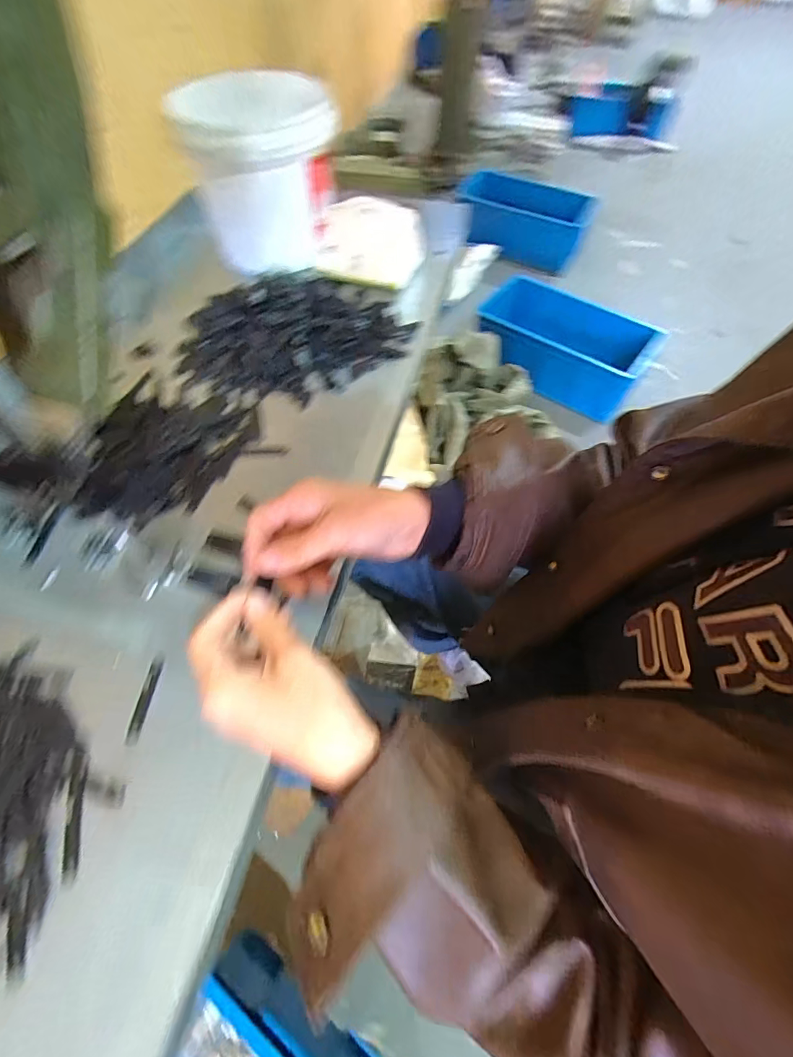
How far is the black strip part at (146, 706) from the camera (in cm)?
30.7
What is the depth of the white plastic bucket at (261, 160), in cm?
54.8
